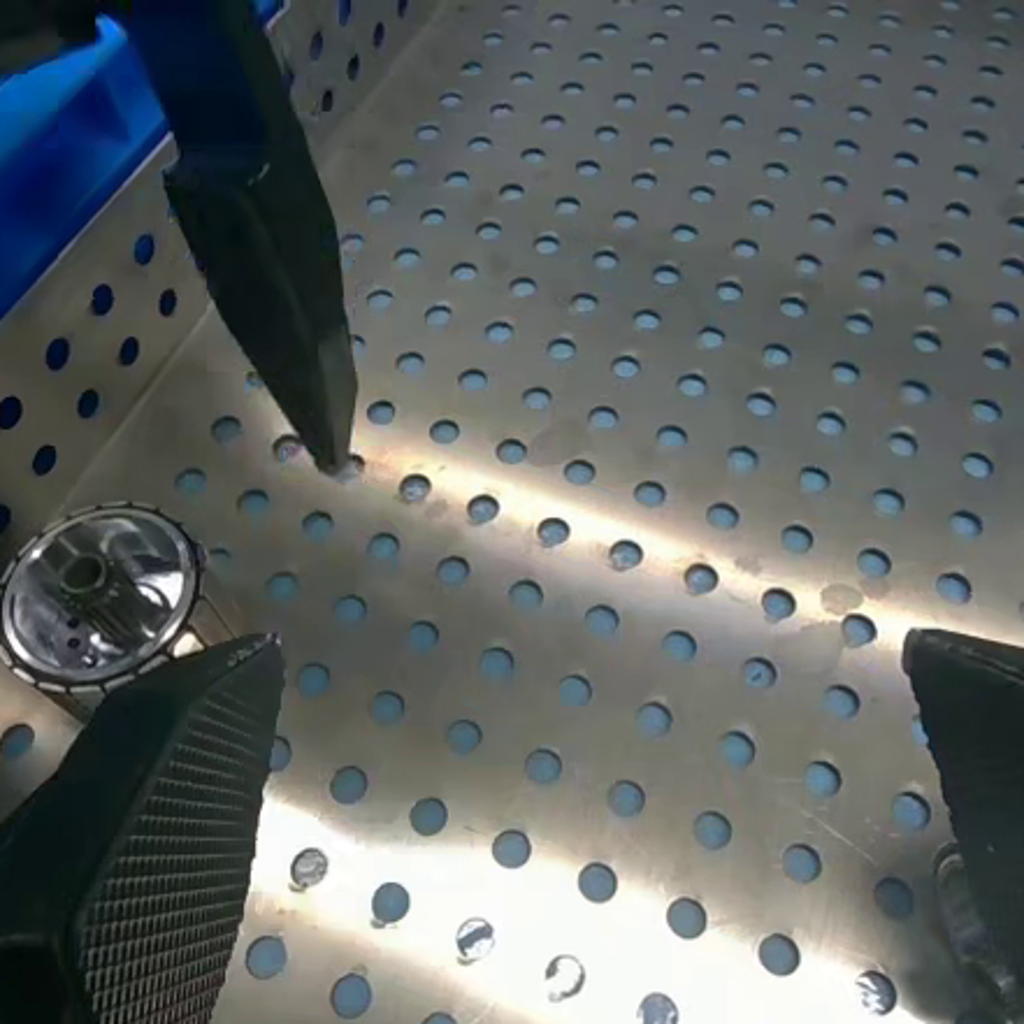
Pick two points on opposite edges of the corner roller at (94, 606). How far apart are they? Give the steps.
Physical size ≈ 3.9 cm
Edges: (1, 656), (204, 548)
Size in the image = √((204 − 1)² + (656 − 548)²) = 230 px
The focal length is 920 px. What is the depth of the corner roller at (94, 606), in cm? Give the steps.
Depth = focal length × physical size ÷ size in the image = 920 × 3.9 ÷ 230 = 15.6 cm
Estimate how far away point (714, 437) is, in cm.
21.1
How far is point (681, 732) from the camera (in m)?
0.17
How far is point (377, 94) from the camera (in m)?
0.28
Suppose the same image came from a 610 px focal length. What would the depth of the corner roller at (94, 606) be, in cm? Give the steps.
Depth = focal length × physical size ÷ size in the image = 610 × 3.9 ÷ 230 = 10.3 cm
